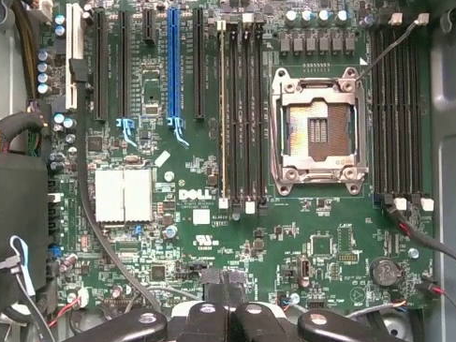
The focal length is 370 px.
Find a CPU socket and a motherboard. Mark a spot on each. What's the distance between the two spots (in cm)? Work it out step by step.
CPU socket: pixel (317, 128), depth ~ 29.6 cm
Motherboard: pixel (242, 154), depth ~ 29.7 cm
Offset in the image plane ~ 6.4 cm
Depth offset = 29.7 - 29.6 = 0.1 cm
Total distance = sqrt(offset in the image plane**2 + depth offset**2) = sqrt(6.4**2 + 0.1**2) = 6.4 cm
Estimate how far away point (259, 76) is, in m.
0.297
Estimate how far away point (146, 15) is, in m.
0.299
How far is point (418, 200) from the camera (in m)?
0.277
